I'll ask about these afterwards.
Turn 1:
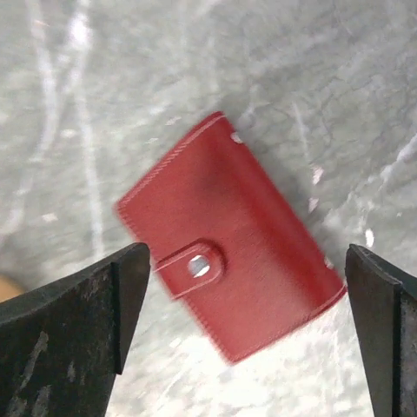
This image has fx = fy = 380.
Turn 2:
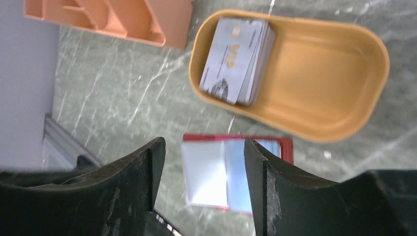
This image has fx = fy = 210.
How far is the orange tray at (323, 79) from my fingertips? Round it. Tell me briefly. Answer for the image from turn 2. It measures 15 centimetres.
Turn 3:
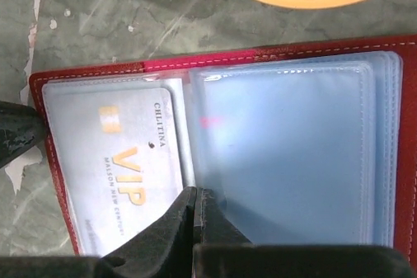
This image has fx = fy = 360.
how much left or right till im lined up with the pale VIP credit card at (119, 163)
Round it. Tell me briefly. Just about 3 centimetres to the left.
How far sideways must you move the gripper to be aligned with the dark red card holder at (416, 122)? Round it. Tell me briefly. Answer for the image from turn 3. It comes to 8 centimetres to the right.
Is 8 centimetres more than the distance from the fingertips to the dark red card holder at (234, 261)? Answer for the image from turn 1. Yes
